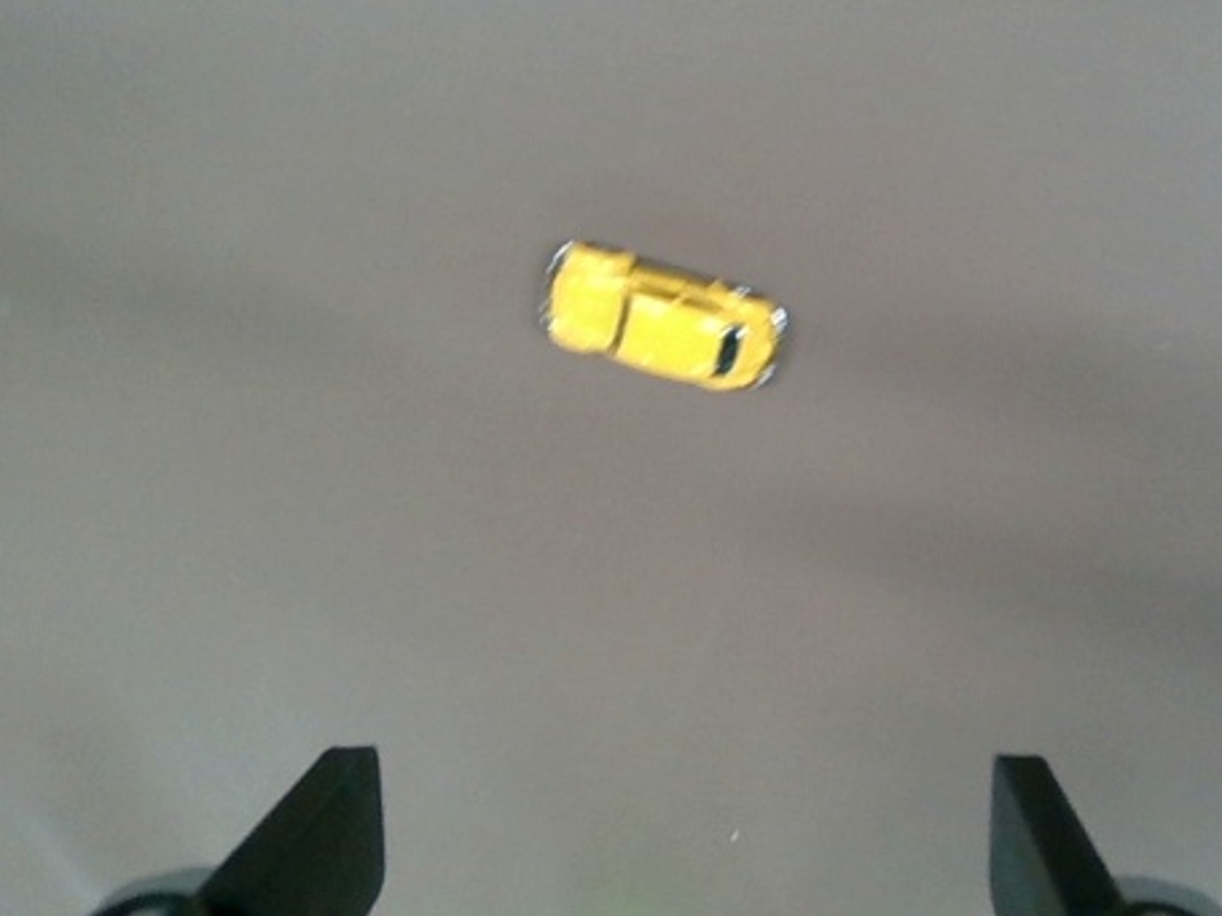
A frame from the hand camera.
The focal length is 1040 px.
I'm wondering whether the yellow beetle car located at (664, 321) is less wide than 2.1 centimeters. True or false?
false
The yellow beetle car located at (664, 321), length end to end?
approximately 11.3 centimeters
